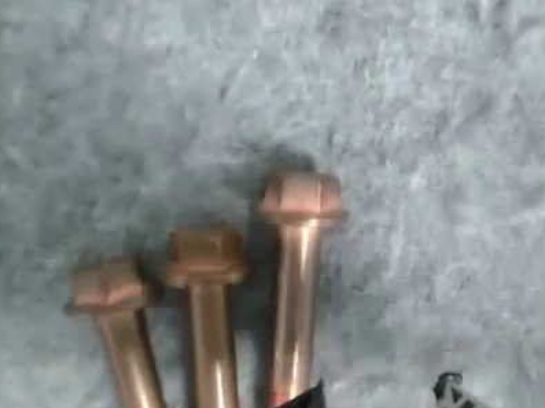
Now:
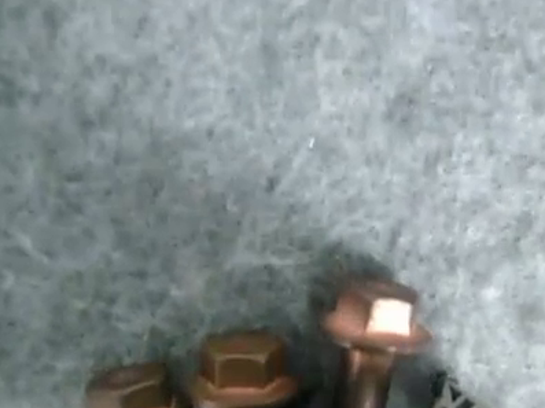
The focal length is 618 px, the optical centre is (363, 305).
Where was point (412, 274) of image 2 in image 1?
[348, 167]
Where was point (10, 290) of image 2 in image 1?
[3, 197]
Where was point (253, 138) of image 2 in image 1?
[205, 53]
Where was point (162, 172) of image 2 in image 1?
[129, 87]
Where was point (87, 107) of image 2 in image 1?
[61, 34]
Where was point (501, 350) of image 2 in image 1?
[429, 233]
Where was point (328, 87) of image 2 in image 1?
[267, 6]
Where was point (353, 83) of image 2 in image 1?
[288, 1]
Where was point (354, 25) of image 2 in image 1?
out of view
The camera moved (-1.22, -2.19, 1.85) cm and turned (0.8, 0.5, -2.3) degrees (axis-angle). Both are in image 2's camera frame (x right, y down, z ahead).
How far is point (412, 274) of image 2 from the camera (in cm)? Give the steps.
Same point in image 1: (348, 167)
Lens distortion: small
Corrected for the turn = (348, 167) rotated by (-0.8, -0.5, 2.3) degrees = (348, 175)
Disparity in y = 175 - 274 = -99 px
Pixels from centre = 175 - 305 = -130 px
Depth = (focal length * move down - pixels from centre * move ahead) / disparity = (618 * (-2.19) - (-130) * 1.85) / (-99) = (-1353.42 - (-240.5)) / (-99) = -1112.92 / (-99) = 11.2 cm
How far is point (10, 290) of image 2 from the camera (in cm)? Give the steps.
Same point in image 1: (3, 197)
Lens distortion: small
Corrected for the turn = (3, 197) rotated by (-0.8, -0.5, 2.3) degrees = (1, 191)
Disparity in y = 191 - 290 = -99 px
Pixels from centre = 191 - 305 = -114 px
Depth = (focal length * move down - pixels from centre * move ahead) / disparity = (618 * (-2.19) - (-114) * 1.85) / (-99) = (-1353.42 - (-210.9)) / (-99) = -1142.52 / (-99) = 11.5 cm
